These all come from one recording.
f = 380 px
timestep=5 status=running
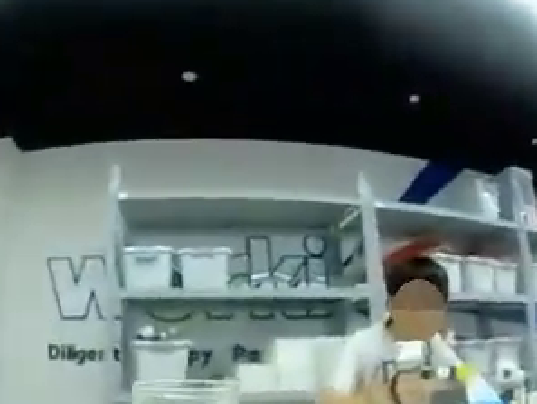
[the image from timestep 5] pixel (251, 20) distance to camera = 2.08m.
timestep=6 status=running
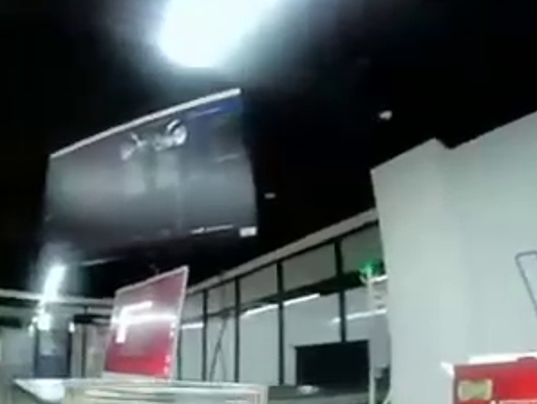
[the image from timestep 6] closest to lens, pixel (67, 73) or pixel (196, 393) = Pixel (196, 393).
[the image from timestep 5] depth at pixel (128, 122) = 2.70m.
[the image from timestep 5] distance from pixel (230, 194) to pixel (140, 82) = 0.99m.
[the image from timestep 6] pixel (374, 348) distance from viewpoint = 2.56m.
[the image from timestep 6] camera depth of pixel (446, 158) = 2.83m.
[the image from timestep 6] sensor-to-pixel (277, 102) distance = 2.63m.
